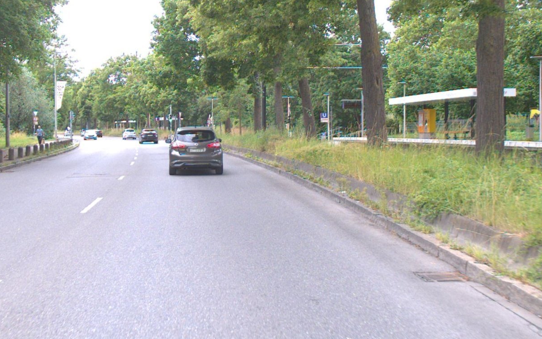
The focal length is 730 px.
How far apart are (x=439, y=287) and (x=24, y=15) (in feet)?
89.1

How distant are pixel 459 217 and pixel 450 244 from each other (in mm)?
799

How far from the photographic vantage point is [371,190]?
47.4 ft

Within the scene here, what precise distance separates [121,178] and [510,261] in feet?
54.5

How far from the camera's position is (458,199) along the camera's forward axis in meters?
10.3

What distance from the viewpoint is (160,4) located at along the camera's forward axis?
206 feet

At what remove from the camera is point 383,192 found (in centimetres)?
1361

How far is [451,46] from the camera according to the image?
6505 cm

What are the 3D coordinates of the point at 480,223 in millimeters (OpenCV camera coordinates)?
(2576, 627, 9261)

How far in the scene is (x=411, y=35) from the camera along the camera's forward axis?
6989 centimetres

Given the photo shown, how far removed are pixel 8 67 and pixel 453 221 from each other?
111 feet

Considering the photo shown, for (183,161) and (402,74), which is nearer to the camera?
(183,161)

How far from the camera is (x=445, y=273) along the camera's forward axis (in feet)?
27.0

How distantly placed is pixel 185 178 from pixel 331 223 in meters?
11.2

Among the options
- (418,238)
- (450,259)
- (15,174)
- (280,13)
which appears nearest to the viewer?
(450,259)

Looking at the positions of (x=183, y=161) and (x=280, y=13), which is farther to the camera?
(x=183, y=161)

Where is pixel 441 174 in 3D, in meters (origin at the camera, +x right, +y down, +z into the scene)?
(2.85, 0.07, 12.53)

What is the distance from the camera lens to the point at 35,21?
34.9 meters

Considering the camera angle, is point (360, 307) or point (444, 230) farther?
point (444, 230)

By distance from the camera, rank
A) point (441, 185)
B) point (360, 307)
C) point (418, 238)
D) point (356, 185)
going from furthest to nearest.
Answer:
point (356, 185) → point (441, 185) → point (418, 238) → point (360, 307)

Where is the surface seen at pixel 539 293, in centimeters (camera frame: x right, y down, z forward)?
(234, 102, 663)

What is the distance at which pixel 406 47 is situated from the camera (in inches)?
2514

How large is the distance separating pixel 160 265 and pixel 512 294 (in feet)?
12.1
